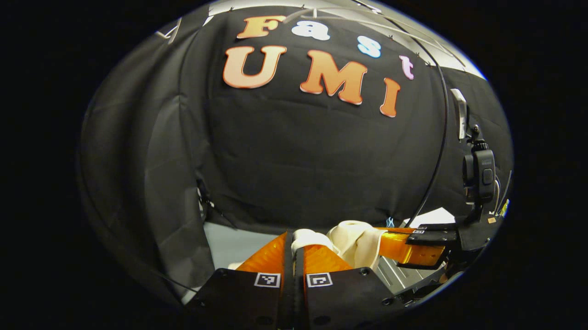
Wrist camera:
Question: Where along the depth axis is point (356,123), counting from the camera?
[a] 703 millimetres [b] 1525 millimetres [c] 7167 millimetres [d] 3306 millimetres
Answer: a

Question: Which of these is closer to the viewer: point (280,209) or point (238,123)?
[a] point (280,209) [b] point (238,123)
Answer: b

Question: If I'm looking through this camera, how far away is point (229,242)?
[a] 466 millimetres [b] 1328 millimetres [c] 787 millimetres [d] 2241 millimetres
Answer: c

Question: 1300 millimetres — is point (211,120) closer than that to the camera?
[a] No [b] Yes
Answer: b

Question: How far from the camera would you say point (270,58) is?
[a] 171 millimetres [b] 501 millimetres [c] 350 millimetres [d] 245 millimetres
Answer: b

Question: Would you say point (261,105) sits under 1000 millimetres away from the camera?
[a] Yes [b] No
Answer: a

